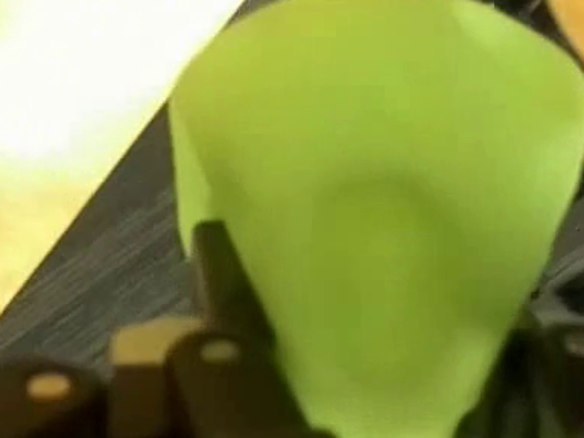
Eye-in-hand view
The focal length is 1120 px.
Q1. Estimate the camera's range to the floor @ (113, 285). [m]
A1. 1.489 m

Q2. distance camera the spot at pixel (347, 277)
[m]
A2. 0.142 m

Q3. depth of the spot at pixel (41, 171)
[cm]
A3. 31.4 cm

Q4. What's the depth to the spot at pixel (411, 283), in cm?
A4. 14.2 cm

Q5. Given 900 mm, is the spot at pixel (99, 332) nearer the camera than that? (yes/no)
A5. no

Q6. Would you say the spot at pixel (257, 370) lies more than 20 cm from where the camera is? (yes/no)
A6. no

